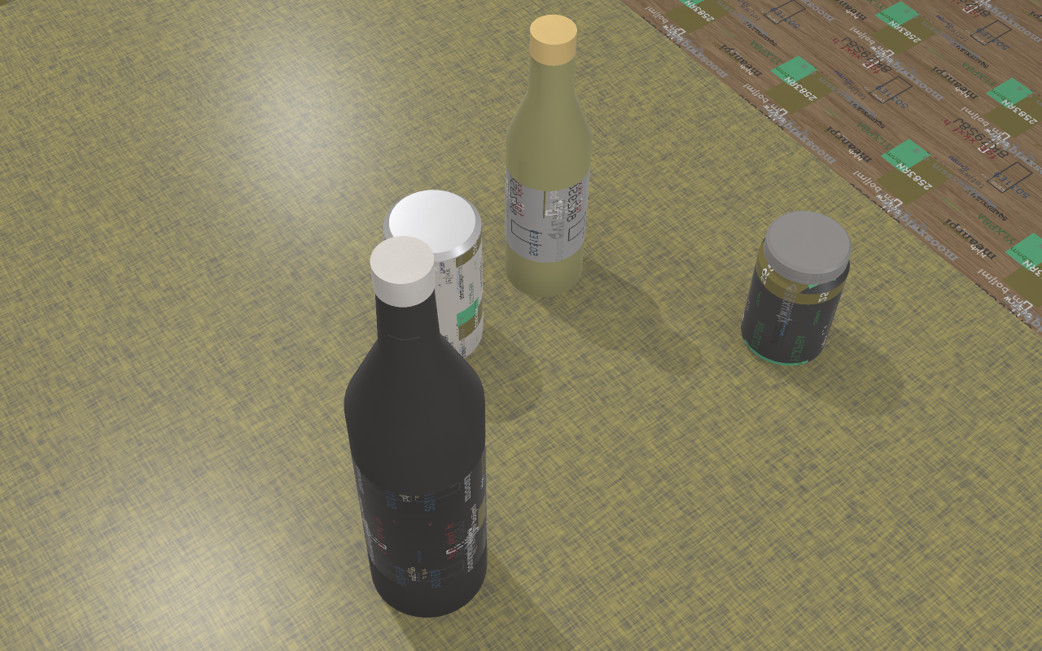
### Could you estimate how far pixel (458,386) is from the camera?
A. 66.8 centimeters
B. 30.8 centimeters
A. 66.8 centimeters

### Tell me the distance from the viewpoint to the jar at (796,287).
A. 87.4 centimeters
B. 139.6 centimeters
A. 87.4 centimeters

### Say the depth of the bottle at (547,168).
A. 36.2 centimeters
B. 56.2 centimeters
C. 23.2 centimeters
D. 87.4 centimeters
D. 87.4 centimeters

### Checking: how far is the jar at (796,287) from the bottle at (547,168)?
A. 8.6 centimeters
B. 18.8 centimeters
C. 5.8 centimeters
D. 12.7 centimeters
B. 18.8 centimeters

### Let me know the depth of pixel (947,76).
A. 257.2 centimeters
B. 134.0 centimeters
A. 257.2 centimeters

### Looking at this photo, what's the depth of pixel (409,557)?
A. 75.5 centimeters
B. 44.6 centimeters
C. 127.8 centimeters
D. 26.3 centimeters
A. 75.5 centimeters

